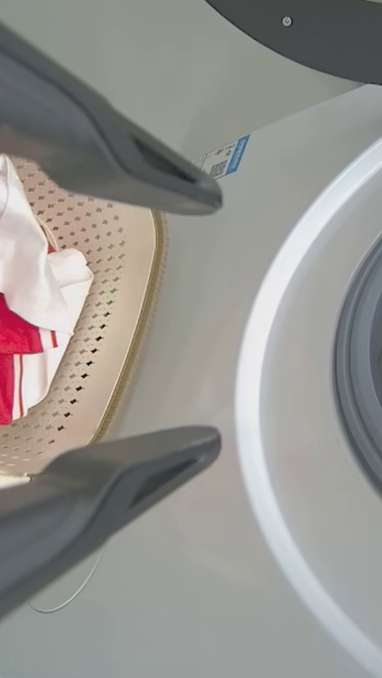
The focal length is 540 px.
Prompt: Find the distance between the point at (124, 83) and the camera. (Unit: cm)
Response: 65.5 centimetres

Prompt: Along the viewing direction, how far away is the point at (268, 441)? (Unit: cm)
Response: 38.4 centimetres

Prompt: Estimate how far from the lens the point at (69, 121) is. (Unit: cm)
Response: 7.3 centimetres

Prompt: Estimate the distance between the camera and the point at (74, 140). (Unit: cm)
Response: 7.5 centimetres

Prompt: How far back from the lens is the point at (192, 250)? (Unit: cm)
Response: 54.9 centimetres

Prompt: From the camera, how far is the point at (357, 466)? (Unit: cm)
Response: 33.3 centimetres

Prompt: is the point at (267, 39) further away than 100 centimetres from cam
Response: no

